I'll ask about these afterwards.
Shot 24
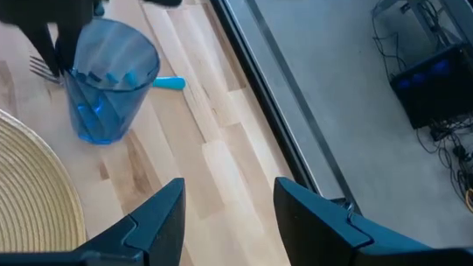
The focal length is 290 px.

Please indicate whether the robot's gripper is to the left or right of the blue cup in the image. right
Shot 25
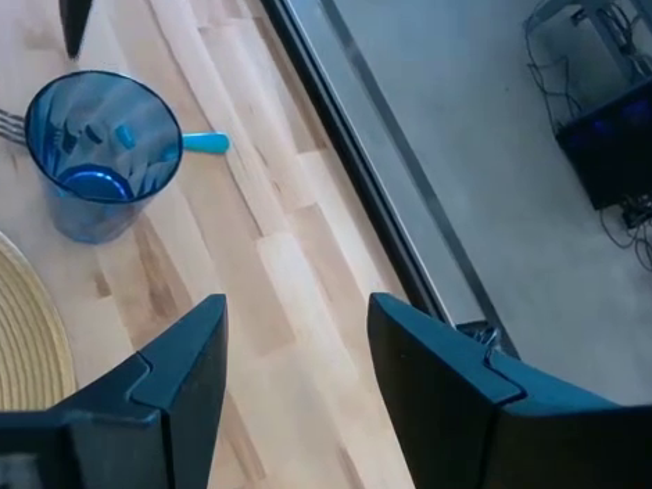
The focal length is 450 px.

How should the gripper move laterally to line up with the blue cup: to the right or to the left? left
